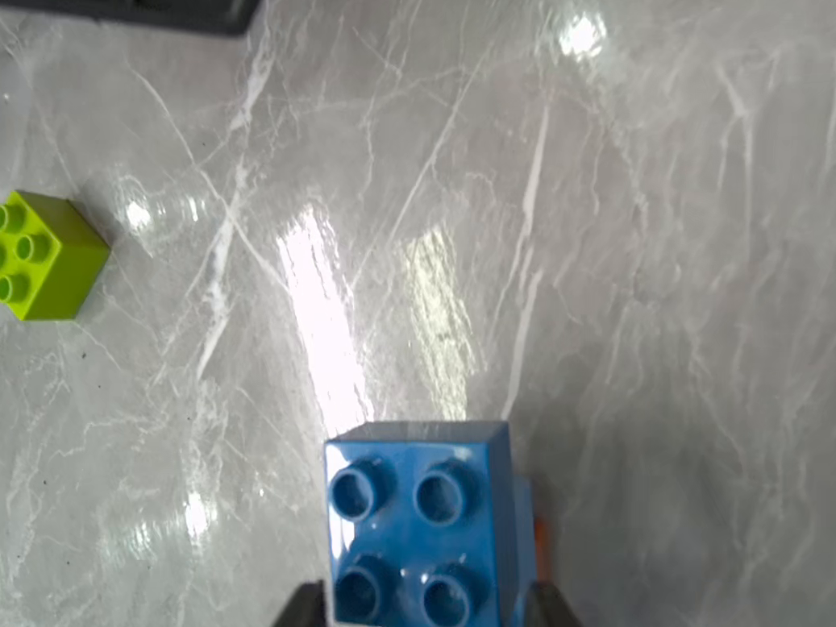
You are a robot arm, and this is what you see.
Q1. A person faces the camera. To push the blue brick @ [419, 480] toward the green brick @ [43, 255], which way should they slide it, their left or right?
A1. right

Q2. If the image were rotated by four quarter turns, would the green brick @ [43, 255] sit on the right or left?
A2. left

